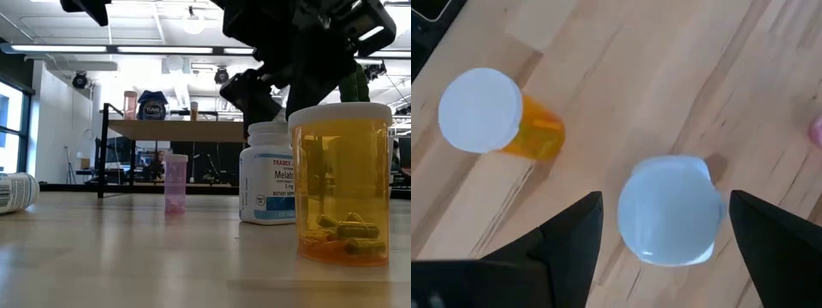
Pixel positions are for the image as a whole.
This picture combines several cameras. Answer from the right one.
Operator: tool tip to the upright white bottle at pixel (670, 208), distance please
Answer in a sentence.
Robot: The distance from the fingertips to the upright white bottle at pixel (670, 208) is 1 cm.
